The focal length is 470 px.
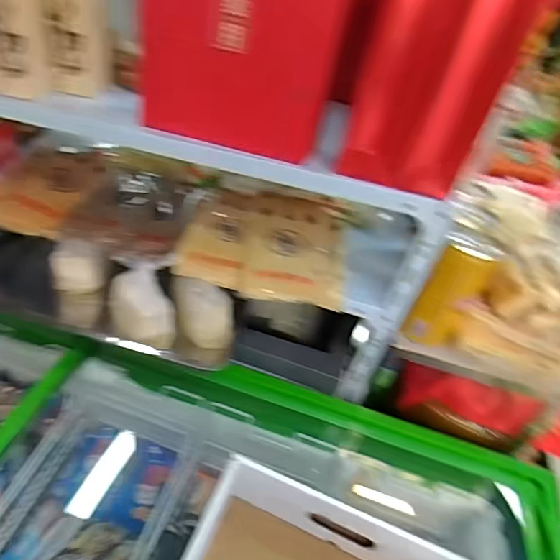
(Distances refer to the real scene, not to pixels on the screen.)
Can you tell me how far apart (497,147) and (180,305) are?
33.48 inches

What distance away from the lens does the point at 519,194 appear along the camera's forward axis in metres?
1.19

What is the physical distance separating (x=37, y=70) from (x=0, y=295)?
43.7 centimetres

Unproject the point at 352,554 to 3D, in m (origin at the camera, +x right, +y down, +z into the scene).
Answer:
(0.100, 0.388, 0.632)

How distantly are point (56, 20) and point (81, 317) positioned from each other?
1.742 ft

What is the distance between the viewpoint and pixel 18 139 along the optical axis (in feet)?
3.54

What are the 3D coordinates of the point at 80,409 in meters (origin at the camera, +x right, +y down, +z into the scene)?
(-0.439, 0.284, 0.929)

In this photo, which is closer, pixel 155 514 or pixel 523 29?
pixel 523 29

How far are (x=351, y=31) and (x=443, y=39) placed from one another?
0.12 metres

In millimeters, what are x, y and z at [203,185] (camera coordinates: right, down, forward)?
(-182, -201, 1076)

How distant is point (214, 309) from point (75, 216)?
0.33 m

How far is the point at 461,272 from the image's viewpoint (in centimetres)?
80.9

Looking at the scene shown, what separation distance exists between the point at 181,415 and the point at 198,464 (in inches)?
4.40

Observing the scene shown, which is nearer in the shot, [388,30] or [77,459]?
[388,30]

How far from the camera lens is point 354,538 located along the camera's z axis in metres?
0.63

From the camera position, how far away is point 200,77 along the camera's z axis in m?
0.79

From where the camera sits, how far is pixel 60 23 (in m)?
0.83

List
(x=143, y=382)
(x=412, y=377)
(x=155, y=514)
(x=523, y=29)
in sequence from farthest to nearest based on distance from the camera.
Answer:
(x=412, y=377) → (x=143, y=382) → (x=155, y=514) → (x=523, y=29)

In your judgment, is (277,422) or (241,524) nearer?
(241,524)

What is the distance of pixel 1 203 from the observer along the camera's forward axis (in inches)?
35.08

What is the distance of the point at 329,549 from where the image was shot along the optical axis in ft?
2.11

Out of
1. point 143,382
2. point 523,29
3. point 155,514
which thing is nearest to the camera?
point 523,29

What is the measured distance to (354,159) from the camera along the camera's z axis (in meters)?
0.77
